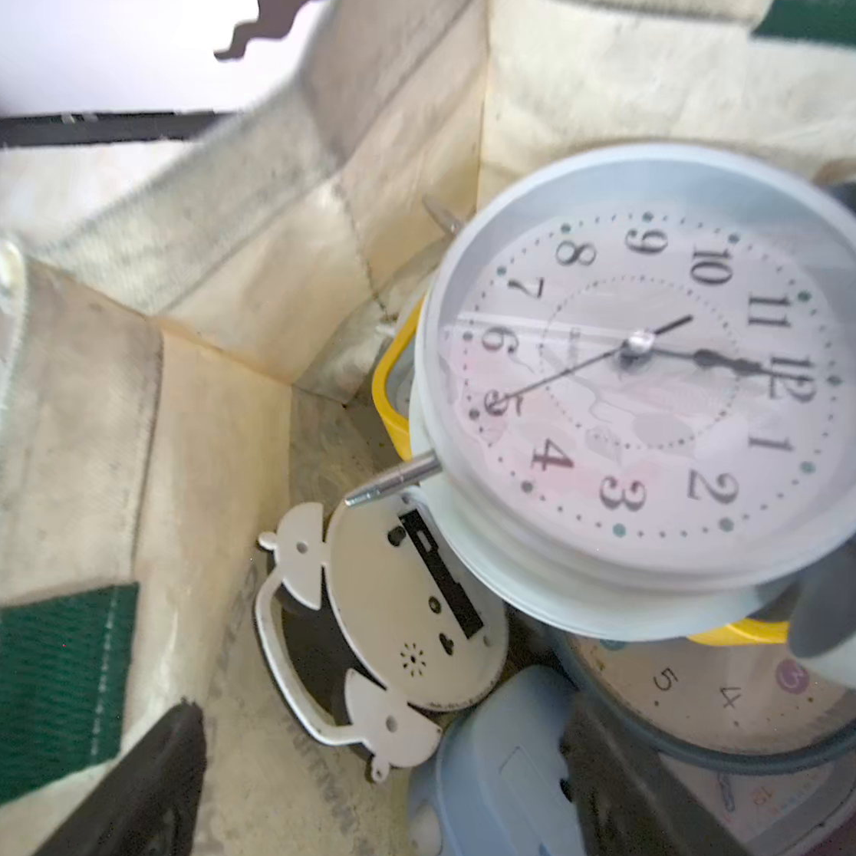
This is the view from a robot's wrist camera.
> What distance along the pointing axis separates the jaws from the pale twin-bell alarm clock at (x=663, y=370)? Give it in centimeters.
5 centimeters.
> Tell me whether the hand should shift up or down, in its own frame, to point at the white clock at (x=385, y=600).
Down.
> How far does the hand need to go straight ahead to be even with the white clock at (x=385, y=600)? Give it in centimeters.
8 centimeters.
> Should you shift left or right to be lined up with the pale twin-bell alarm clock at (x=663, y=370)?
Right.
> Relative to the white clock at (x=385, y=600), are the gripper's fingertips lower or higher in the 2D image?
Lower.
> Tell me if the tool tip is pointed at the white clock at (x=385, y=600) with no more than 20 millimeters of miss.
No.
